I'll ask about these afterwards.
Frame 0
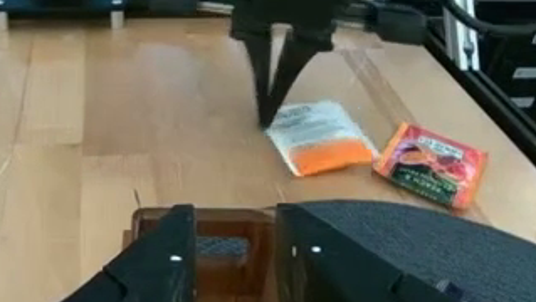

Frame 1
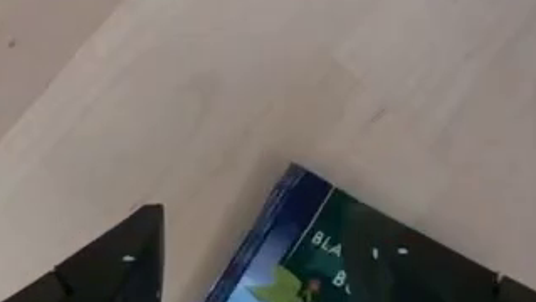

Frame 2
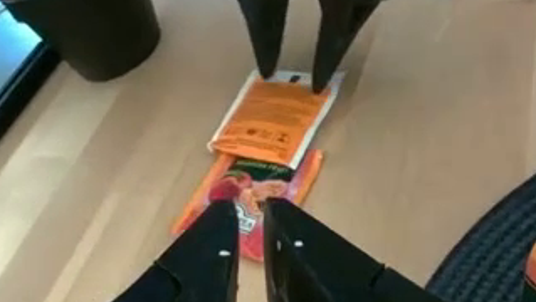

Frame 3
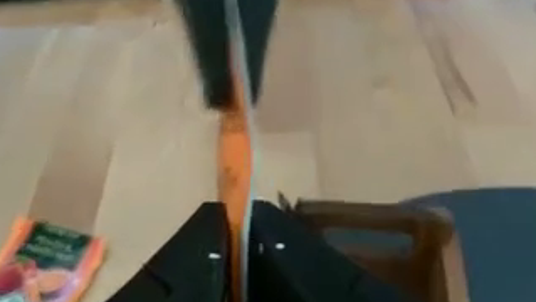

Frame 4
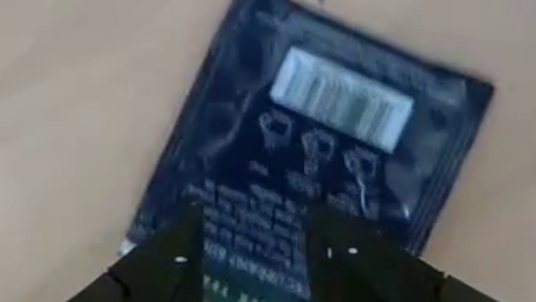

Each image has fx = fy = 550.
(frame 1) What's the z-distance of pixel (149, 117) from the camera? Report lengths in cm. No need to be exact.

About 13 cm.

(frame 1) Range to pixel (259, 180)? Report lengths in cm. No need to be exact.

I'd say 14 cm.

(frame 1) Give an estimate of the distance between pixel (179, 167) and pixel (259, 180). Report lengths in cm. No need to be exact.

Approximately 2 cm.

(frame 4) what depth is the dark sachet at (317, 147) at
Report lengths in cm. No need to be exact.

I'd estimate 12 cm.

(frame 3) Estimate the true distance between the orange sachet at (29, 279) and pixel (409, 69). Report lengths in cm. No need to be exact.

Close to 30 cm.

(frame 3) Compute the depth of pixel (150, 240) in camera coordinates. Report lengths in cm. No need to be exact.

About 32 cm from the camera.

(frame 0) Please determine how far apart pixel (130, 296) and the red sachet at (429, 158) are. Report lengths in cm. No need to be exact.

Just about 36 cm.

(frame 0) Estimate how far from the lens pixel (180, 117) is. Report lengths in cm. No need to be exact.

I'd estimate 41 cm.

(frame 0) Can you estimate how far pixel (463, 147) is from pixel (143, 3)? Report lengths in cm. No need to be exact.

~31 cm

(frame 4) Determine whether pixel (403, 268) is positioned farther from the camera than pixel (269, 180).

no

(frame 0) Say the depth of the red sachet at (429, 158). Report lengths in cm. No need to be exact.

About 40 cm from the camera.

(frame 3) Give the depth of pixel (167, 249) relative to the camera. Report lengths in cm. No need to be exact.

8 cm, roughly.

